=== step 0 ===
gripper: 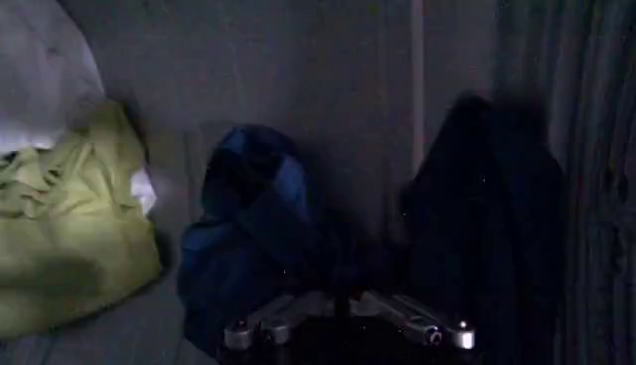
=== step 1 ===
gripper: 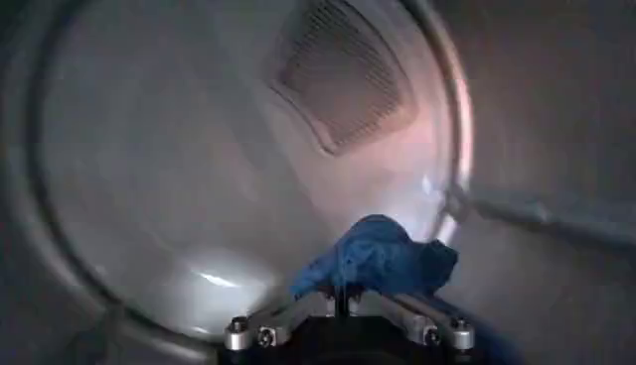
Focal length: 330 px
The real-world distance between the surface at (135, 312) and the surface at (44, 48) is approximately 369 mm.
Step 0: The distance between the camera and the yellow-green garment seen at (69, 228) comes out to 282 mm.
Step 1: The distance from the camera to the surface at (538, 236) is 395 mm.
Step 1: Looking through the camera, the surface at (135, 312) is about 481 mm away.
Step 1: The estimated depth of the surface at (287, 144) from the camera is 504 mm.
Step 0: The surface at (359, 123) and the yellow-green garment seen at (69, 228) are 265 mm apart.
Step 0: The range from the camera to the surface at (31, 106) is 268 mm.
